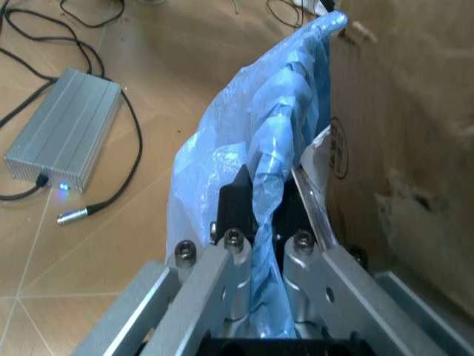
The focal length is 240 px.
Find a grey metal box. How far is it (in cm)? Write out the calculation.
Location: (65, 139)
Opposite edges: (45, 172), (87, 74)
Apparent size = √((87 - 45)² + (172 - 74)²) = 107 px
Physical size ≈ 24.2 cm
Distance = focal length × physical size / apparent size = 240 × 24.2 / 107 = 54.3 cm
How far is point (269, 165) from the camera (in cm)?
10.8
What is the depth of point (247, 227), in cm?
10.1
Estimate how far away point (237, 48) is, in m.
1.02
